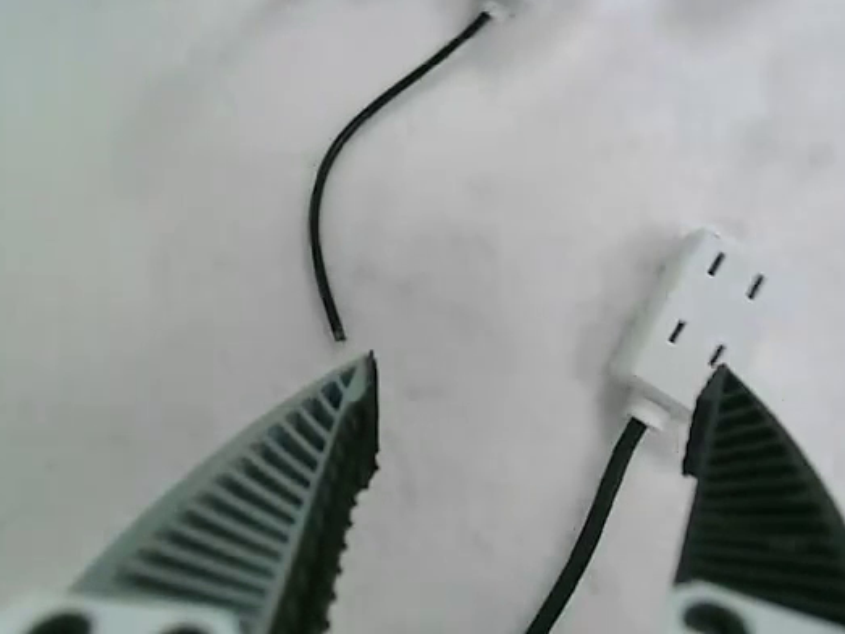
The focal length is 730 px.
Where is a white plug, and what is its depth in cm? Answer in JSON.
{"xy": [698, 322], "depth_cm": 19.7}
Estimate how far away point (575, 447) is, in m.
0.203
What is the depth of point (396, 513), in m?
0.205
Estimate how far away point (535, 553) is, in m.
0.201
